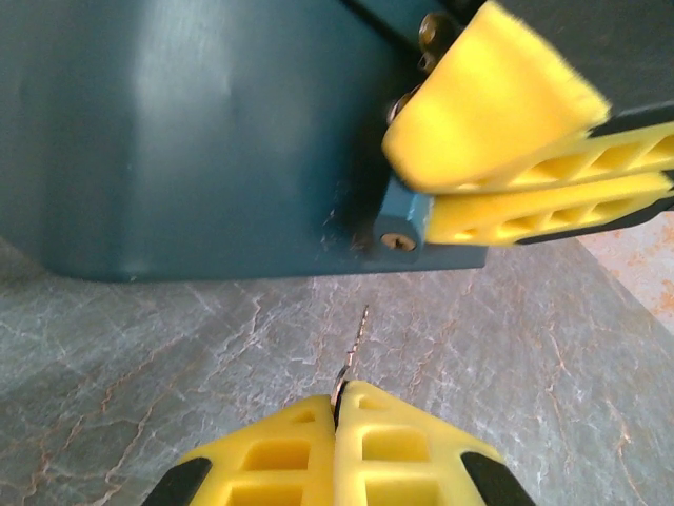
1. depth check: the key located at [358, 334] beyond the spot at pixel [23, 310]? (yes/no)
Yes
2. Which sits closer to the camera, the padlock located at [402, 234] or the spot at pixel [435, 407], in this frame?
padlock located at [402, 234]
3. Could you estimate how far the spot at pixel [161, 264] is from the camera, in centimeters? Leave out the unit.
6.7
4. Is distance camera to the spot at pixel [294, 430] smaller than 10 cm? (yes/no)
Yes
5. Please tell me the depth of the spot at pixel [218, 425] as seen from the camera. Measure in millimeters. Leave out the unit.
155
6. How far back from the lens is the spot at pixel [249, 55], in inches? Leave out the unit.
2.7
